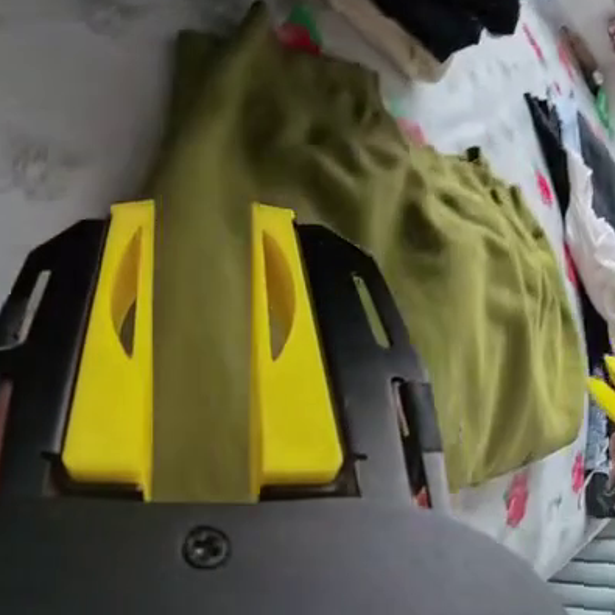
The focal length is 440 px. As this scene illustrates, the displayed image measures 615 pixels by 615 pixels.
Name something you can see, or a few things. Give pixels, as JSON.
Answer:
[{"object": "bean green long sleeve", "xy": [413, 226]}]

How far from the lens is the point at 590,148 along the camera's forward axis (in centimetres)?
124.8

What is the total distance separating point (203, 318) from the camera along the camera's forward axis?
0.29m

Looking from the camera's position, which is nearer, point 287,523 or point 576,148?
point 287,523

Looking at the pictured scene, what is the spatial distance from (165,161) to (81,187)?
0.07m

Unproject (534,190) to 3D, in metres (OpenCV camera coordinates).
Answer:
(0.522, -0.234, 0.913)

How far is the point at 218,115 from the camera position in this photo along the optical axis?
323 millimetres

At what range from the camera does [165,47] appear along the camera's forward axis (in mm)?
333

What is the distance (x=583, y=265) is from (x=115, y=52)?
1.13 m

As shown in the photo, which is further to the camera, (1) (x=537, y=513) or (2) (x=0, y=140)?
(1) (x=537, y=513)

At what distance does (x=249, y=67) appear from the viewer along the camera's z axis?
0.36 metres

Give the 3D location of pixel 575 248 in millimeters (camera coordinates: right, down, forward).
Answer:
(683, -113, 1017)

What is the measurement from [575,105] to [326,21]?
1.28 m

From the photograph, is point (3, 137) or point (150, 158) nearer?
point (3, 137)

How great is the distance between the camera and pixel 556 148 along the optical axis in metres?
1.03

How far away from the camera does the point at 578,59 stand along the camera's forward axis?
2.18 metres

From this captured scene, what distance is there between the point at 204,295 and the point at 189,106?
155 millimetres

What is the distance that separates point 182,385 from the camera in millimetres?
275
